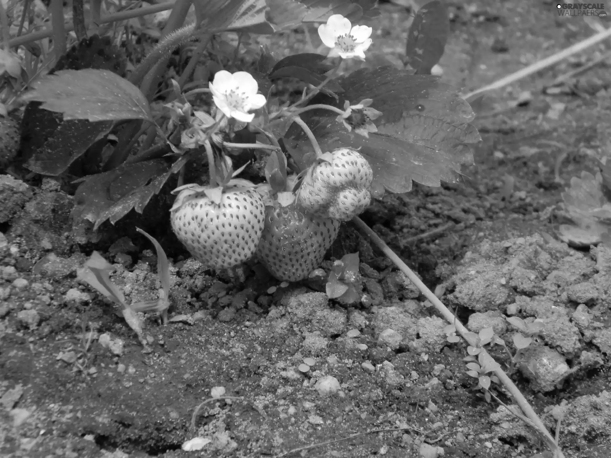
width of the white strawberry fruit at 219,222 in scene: 34 mm
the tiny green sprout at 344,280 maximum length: 19 mm
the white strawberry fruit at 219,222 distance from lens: 299 mm
